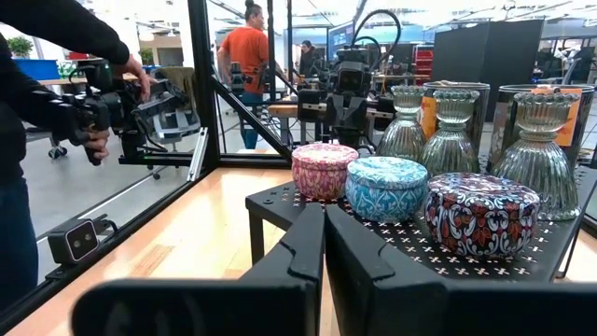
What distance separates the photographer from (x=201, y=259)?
1.362 ft

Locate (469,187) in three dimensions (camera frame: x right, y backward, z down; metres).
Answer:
(0.106, -0.184, 0.012)

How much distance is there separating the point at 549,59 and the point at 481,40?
6.247 ft

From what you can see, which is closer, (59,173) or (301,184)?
(301,184)

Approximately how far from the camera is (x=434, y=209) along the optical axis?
18.9 centimetres

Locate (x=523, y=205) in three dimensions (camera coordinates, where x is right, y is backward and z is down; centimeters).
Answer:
(12.0, -15.8, 2.0)

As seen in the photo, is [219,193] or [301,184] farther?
[219,193]

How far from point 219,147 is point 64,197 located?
2.513 m

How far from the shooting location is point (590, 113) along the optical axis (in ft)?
0.865

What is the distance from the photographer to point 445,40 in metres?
2.498

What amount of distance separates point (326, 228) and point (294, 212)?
0.153 meters

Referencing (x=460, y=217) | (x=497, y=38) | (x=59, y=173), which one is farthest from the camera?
(x=59, y=173)

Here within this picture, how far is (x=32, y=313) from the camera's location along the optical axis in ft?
1.073

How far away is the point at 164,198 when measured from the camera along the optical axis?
0.602 meters

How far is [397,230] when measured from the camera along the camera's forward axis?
0.208 meters

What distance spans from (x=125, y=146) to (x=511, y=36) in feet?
8.001

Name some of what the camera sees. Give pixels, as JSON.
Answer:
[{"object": "orange shirt", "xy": [248, 51]}, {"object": "dark sleeve", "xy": [56, 37]}]

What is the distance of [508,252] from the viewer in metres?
0.164
